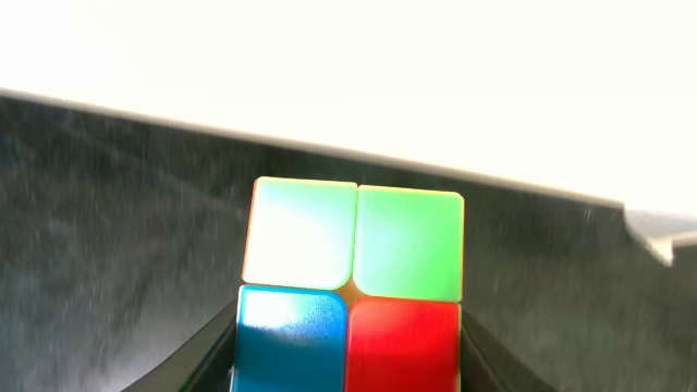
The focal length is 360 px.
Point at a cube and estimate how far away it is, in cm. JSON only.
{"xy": [410, 227], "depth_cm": 8.3}
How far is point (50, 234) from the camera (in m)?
0.240
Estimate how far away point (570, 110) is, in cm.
21.2
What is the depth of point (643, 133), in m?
0.213
